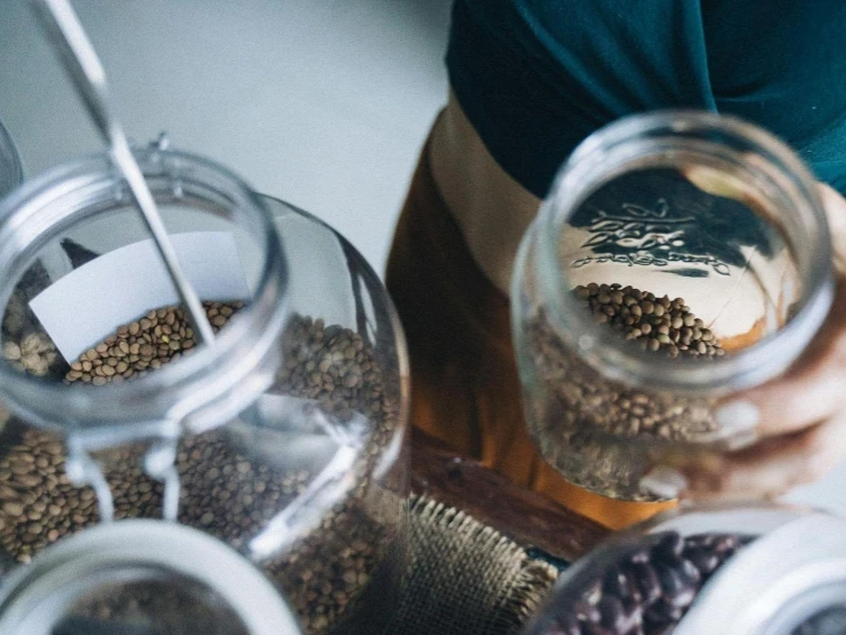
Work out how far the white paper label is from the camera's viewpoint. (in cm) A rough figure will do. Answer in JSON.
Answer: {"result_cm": 54}
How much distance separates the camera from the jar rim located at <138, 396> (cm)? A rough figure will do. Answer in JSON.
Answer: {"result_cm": 41}
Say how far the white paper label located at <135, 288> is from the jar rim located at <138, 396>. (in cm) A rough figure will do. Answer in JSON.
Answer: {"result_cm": 14}
